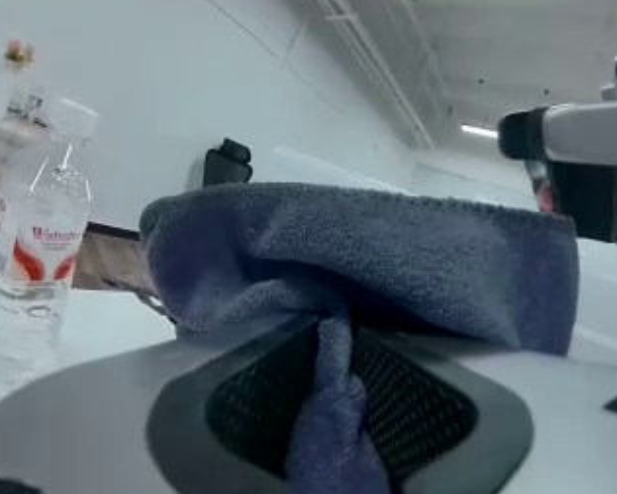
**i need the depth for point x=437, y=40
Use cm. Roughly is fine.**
331 cm

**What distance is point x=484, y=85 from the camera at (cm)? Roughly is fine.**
383 cm

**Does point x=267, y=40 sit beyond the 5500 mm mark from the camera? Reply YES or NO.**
NO

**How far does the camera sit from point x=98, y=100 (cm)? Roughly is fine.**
173 cm

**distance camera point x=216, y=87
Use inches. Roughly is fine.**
92 in

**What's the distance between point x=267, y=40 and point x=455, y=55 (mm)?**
2969 mm

